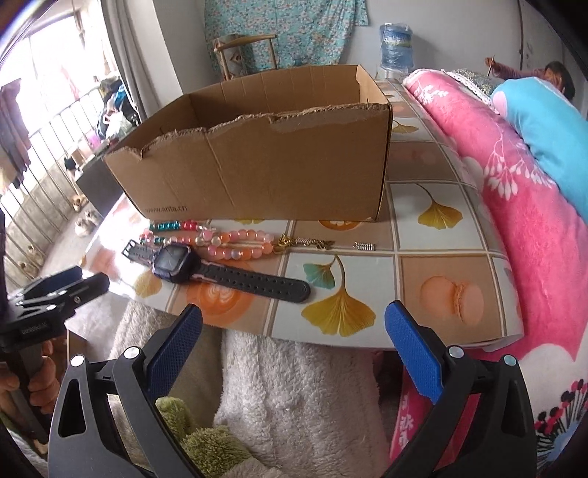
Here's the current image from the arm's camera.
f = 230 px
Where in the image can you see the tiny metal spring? (364, 246)
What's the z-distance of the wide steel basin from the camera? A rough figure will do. This image doesn't seem to have a wide steel basin in it.
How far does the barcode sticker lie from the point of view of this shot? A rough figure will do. There isn't a barcode sticker in this view.
